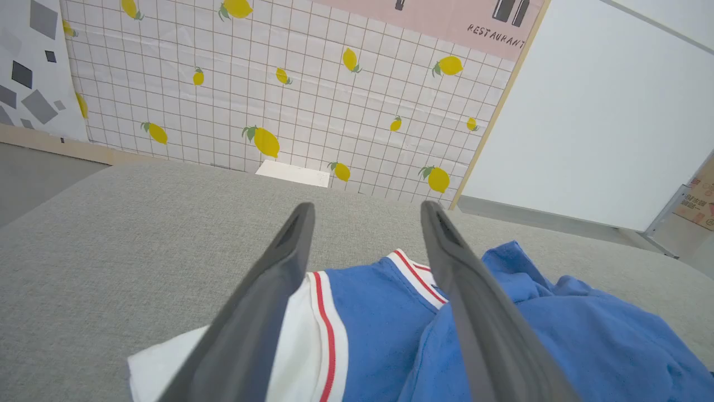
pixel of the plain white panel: <602, 111>
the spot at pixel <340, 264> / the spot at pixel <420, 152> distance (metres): 0.64
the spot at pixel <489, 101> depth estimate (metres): 0.76
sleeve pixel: <302, 352>
